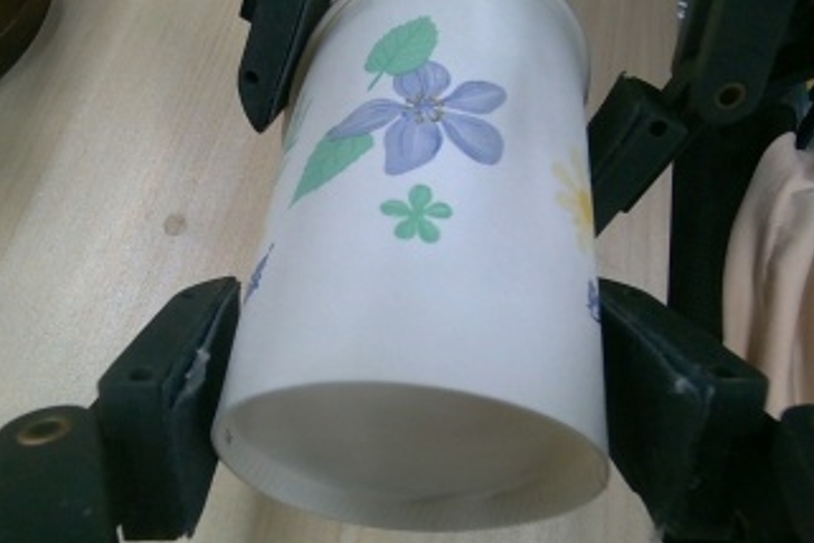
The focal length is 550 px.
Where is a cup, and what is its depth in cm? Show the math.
Location: (353, 432)
Endpoints: (259, 252), (592, 252)
Size in pixels = 592 - 259 = 333 px
Real size ≈ 4.3 cm
Distance = focal length · real size / size in pixels = 550 · 4.3 / 333 = 7.1 cm
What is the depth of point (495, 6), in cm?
8.1
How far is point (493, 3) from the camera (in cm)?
8.1
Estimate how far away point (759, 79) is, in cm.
9.2
